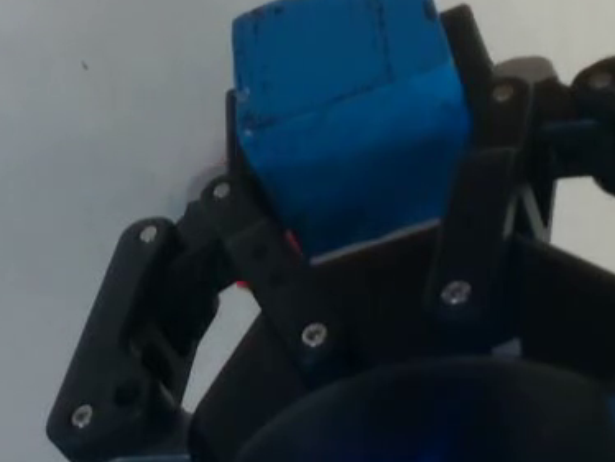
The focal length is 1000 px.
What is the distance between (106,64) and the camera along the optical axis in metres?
0.451

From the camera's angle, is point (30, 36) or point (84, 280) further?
point (84, 280)

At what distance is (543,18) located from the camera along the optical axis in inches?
17.61

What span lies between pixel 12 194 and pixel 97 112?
7.1cm

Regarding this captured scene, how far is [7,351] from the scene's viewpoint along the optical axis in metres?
0.584

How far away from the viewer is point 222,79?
1.504 ft

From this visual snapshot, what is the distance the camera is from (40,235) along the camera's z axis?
52.1cm

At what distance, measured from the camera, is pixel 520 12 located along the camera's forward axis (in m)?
0.444

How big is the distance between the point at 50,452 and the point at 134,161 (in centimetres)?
26.1

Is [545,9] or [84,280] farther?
[84,280]

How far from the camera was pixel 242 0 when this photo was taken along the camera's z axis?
0.432m

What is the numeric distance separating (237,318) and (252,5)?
203mm

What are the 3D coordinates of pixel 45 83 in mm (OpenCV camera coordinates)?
(-121, -68, 455)

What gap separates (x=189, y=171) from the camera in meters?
0.495

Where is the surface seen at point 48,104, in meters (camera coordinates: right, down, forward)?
(-0.122, -0.060, 0.464)

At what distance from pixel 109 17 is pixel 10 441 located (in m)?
0.331

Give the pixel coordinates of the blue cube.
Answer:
(349, 96)
